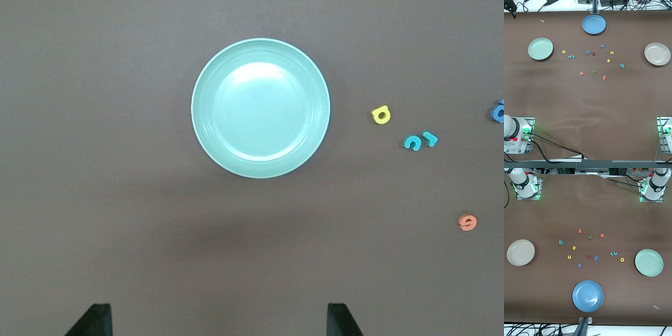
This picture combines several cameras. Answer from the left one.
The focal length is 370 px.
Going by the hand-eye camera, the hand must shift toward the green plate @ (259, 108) up.
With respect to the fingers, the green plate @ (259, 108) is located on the right.
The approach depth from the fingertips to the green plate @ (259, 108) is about 38 centimeters.
